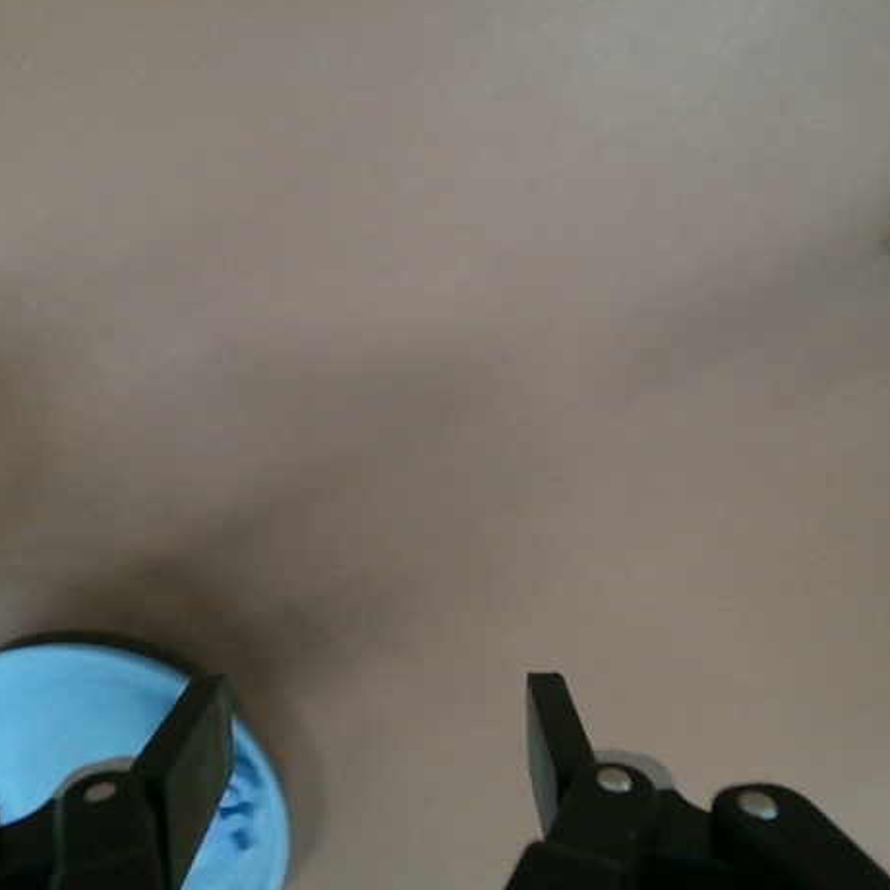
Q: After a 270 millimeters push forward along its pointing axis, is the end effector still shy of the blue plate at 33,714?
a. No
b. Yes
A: a.
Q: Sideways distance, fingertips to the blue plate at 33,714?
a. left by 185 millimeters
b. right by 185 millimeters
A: a.
